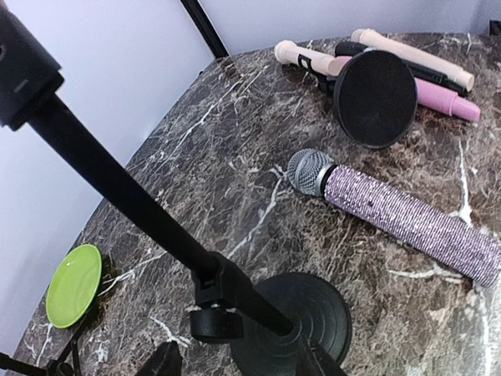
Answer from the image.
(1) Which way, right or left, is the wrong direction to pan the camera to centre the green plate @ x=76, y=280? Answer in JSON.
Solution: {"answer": "right"}
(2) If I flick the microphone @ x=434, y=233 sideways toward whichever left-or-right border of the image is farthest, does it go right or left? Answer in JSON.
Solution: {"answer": "left"}
